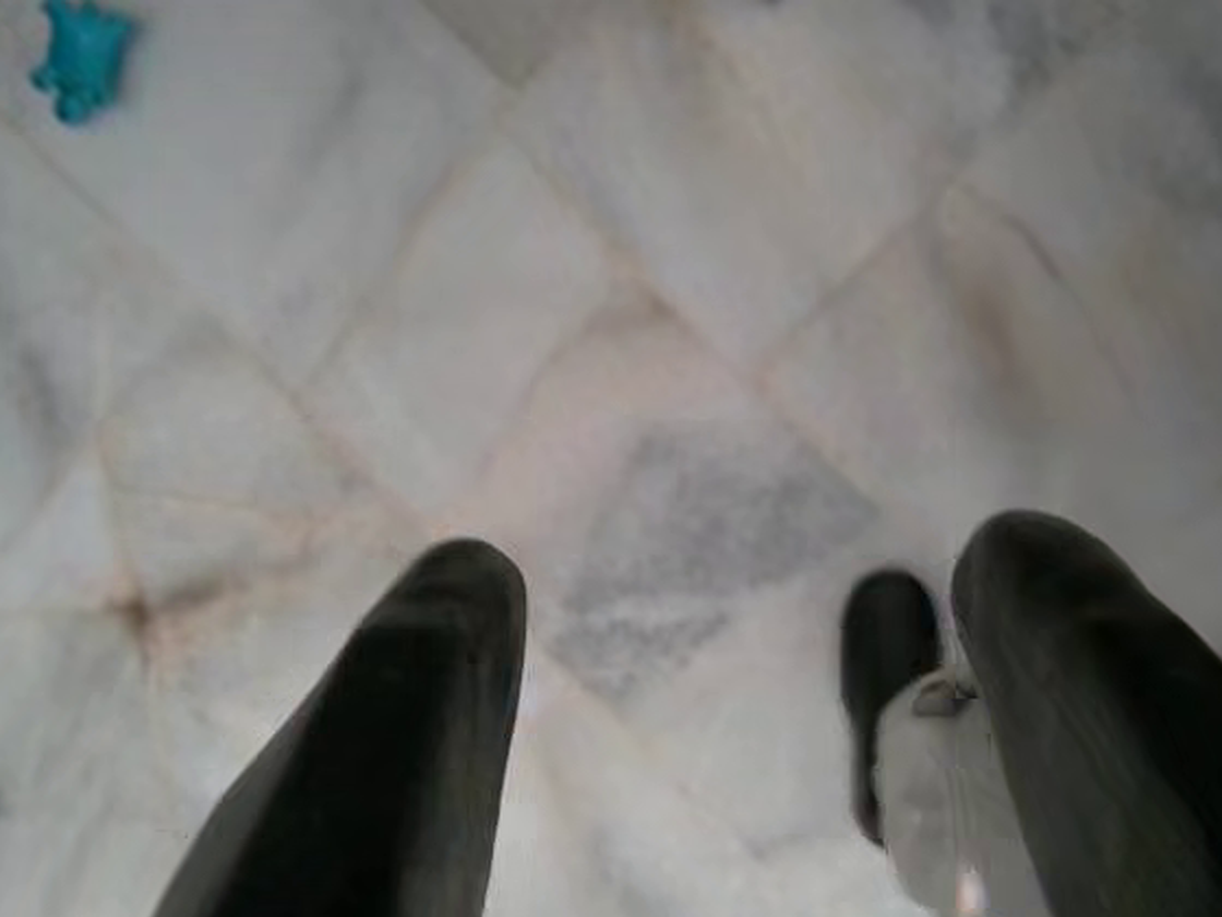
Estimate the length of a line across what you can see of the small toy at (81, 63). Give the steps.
Physical size ≈ 5.6 cm
Opposite edges: (45, 57), (121, 71)
Size in pixels = √((121 - 45)² + (71 - 57)²) = 77 px
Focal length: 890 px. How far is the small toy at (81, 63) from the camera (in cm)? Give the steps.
Distance from the camera = focal length × physical size / size in pixels = 890 × 5.6 / 77 = 64.7 cm
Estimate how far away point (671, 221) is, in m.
0.640
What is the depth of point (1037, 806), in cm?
8.1
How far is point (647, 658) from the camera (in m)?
0.655
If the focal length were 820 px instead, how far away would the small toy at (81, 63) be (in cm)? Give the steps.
Distance from the camera = focal length × physical size / size in pixels = 820 × 5.6 / 77 = 59.6 cm
